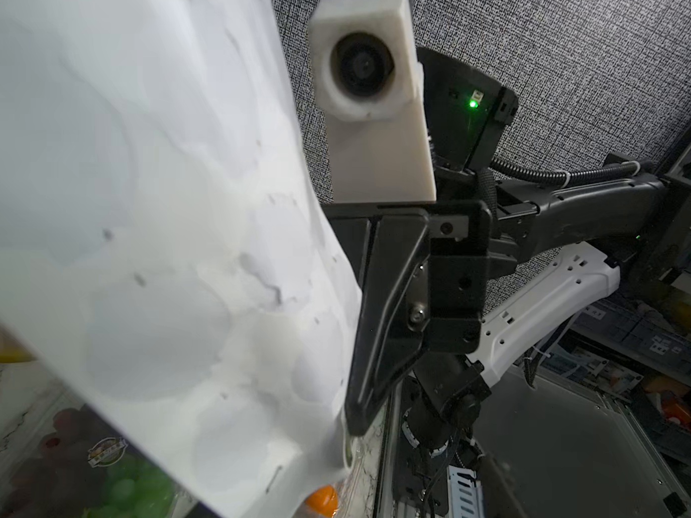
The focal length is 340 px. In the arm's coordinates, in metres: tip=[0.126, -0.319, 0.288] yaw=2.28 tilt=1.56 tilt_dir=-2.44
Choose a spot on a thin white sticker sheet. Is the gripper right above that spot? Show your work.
Thin white sticker sheet: pixel (89, 162)
Spot straight below the gripper: below the image
Offset right in the image ≈ -0.059 m
Offset up in the image ≈ -0.022 m, ignoring height (the point only appears above the landing spot because of the viewpoint)
Image right, in the arm's axes = (cos(yaw), sin(yaw)) = (cos(2.28), sin(2.28)) = (-0.651, 0.759)
Image up, in the arm's axes = (-sin(yaw), cos(yaw)) = (-0.759, -0.651)
Move = offset right × image right + offset up × image up = -0.059 × (-0.651, 0.759) + (-0.022) × (-0.759, -0.651) = (0.055, -0.030) m
Target = tip + move = (0.126, -0.319) + (0.055, -0.030) = (0.181, -0.349) m
Length of the move = √(0.055² + (-0.030)²) = 0.063 m
Lined up (within 0.02 m)? 0.063 ≥ 0.02, so no
